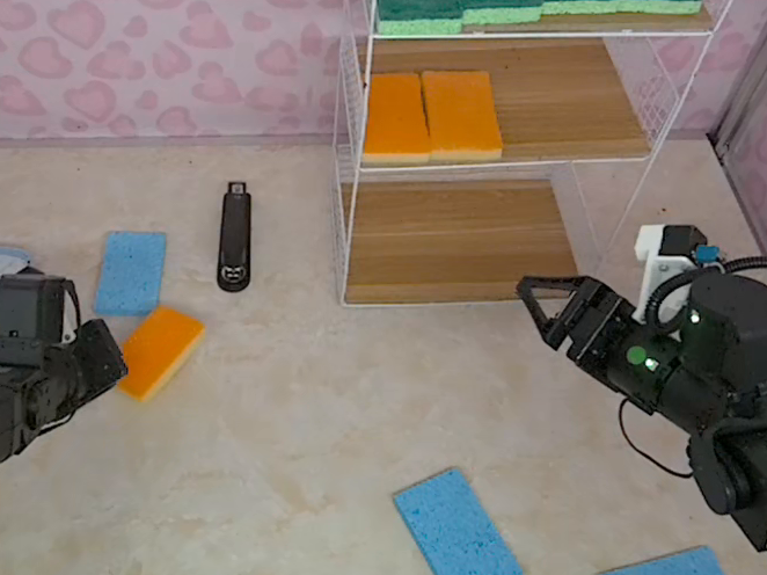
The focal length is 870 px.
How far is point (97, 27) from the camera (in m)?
1.122
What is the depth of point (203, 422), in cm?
96.7
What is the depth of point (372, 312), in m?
1.047
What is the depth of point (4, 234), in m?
1.129
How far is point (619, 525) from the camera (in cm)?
88.9
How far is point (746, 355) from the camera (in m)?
0.577
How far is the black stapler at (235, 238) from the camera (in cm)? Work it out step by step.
Physical size ≈ 14.9 cm
Opposite edges: (235, 182), (235, 295)
Apparent size = 295 - 182 = 113 px
Depth = focal length × physical size / apparent size = 870 × 14.9 / 113 = 114.7 cm
